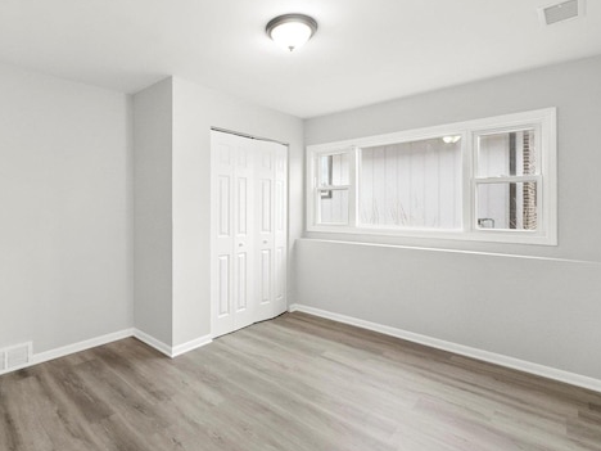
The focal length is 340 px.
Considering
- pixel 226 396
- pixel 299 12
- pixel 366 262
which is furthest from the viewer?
pixel 366 262

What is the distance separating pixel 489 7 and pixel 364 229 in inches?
102

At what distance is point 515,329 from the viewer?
130 inches

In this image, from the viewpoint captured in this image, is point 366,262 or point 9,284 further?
point 366,262

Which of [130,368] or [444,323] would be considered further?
[444,323]

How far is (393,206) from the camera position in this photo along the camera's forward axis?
425 cm

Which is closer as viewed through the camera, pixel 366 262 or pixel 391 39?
pixel 391 39

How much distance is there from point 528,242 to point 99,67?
13.7 ft

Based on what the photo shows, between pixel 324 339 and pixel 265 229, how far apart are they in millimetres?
1428

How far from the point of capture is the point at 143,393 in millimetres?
2484

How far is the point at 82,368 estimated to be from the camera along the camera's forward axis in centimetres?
281

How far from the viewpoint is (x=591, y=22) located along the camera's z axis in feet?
8.08

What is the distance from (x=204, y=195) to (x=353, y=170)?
6.63 ft

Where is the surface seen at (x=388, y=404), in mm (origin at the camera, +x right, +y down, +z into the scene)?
(601, 1262, 2579)

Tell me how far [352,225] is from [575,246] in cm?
209

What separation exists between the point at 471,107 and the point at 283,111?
6.90 ft

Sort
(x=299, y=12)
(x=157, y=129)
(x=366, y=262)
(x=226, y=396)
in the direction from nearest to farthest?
(x=299, y=12)
(x=226, y=396)
(x=157, y=129)
(x=366, y=262)

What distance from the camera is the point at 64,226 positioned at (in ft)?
9.78

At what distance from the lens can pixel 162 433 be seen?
2077 mm

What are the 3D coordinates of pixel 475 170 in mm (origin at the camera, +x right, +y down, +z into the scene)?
(1758, -580, 3668)

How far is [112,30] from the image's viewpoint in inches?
85.0

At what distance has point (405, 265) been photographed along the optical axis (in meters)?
3.84

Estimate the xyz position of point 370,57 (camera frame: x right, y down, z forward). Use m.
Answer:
(0.57, -1.42, 2.84)
